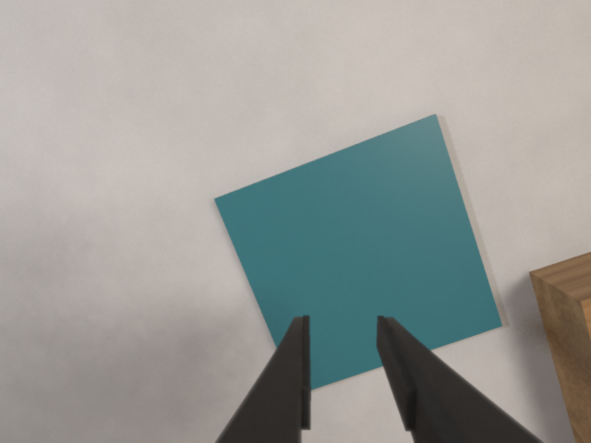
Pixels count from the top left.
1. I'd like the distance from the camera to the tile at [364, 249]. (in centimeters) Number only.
18.5
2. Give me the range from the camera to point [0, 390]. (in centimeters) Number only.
20.6
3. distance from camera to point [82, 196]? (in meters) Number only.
0.187
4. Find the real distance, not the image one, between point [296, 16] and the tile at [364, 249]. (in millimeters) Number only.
102
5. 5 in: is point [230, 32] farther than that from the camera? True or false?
True
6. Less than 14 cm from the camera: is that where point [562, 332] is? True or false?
False
